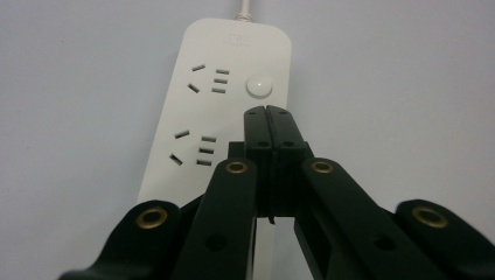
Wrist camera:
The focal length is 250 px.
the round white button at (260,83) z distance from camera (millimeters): 150
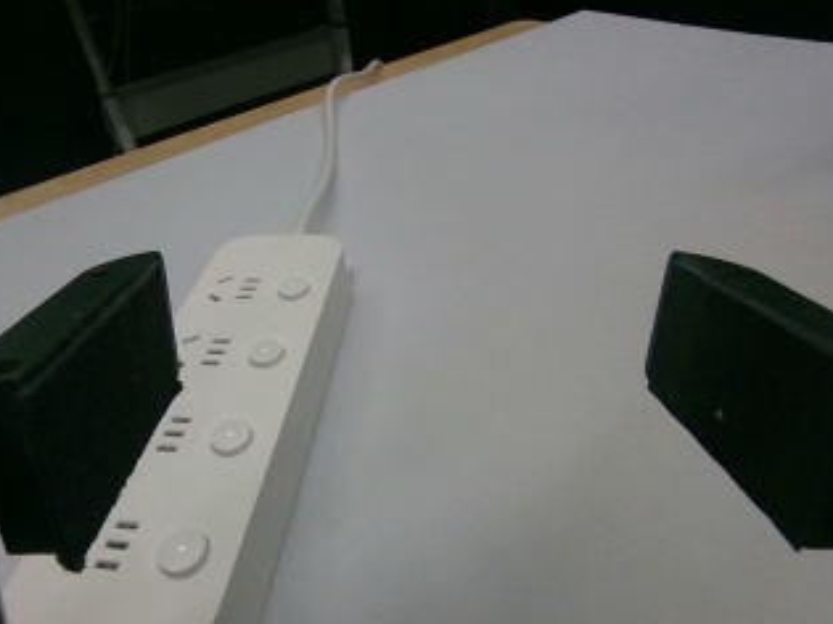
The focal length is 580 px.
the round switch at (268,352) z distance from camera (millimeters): 235
